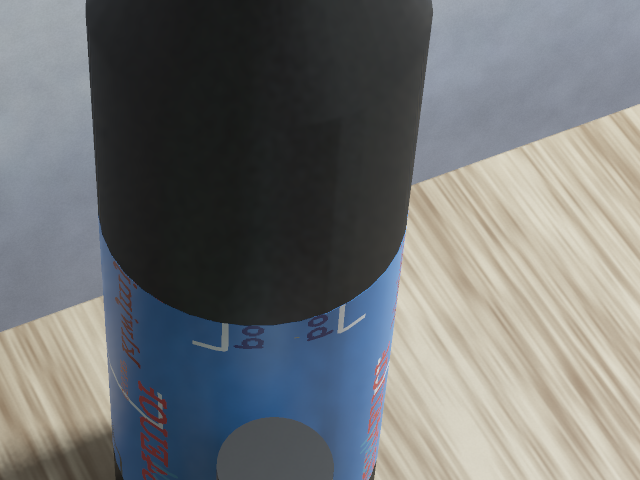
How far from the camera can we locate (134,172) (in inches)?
19.08

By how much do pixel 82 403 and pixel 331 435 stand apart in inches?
5.68

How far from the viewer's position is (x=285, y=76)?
0.45 m

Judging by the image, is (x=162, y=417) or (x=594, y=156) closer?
(x=162, y=417)

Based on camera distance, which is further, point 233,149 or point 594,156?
point 594,156

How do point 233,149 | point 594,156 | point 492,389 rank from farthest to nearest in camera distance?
point 594,156, point 492,389, point 233,149

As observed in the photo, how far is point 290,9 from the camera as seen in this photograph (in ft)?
1.46

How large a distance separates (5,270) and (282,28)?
1.215 ft

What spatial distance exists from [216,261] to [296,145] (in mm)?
49

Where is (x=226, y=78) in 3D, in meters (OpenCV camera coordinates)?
(-0.022, -0.038, 0.450)

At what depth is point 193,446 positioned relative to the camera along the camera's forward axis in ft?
1.85

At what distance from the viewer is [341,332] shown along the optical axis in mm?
529

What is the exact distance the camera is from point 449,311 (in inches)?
28.22

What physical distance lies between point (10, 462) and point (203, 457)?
0.12 meters

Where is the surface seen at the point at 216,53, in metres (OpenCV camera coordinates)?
(-0.024, -0.044, 0.448)

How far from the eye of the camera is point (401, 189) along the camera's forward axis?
50.8 centimetres

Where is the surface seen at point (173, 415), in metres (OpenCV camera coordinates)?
(-0.043, 0.051, 0.556)

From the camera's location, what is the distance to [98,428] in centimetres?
67.6

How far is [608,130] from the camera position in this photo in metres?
0.78

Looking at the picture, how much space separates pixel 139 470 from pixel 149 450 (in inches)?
0.71

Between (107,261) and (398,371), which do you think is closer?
(107,261)

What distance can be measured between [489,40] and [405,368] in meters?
0.19

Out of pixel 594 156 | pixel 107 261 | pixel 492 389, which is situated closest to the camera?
pixel 107 261
